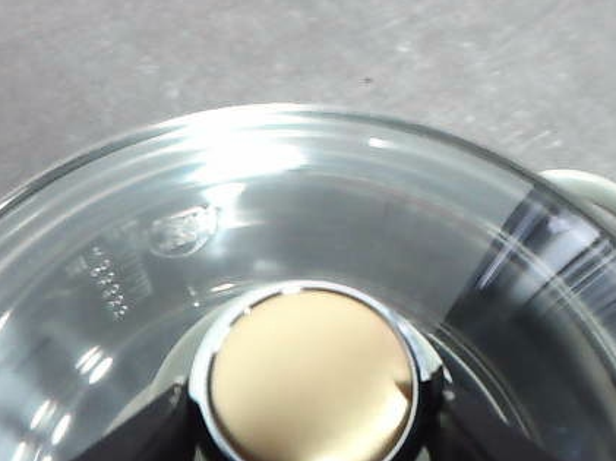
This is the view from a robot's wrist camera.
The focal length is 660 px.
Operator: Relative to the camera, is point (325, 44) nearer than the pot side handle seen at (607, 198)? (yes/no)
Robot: no
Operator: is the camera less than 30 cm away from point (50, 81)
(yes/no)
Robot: no
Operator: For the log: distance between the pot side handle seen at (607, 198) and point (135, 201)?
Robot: 171 mm
